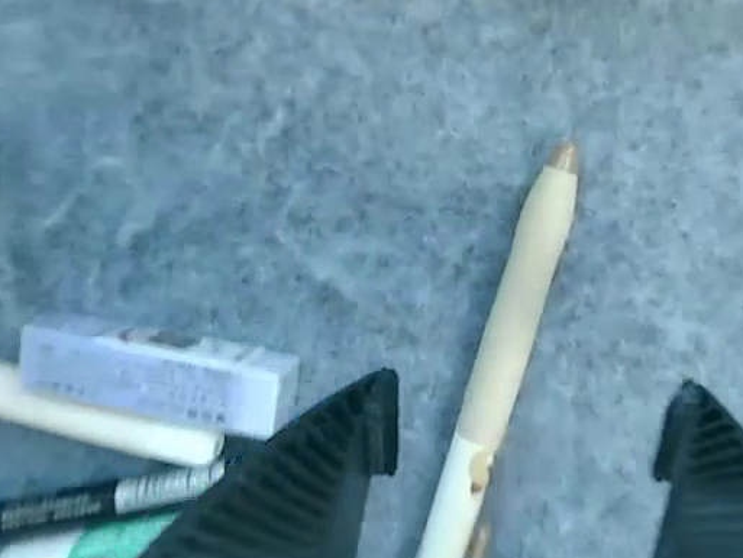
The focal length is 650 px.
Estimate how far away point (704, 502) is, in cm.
9.2
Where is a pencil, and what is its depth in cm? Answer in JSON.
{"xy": [513, 332], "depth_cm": 14.9}
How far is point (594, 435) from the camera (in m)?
0.158
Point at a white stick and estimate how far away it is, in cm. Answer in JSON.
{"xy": [73, 413], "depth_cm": 15.4}
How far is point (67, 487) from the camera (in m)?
0.165
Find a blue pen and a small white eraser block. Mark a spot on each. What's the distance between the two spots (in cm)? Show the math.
Blue pen: at (81, 506), depth ≈ 15.9 cm
Small white eraser block: at (160, 370), depth ≈ 15.0 cm
Gap across the image ≈ 4.1 cm
Depth gap = 15.9 - 15.0 = 0.9 cm
Straight-line distance = √(gap across the image² + depth gap²) = √(4.1² + 0.9²) = 4.2 cm
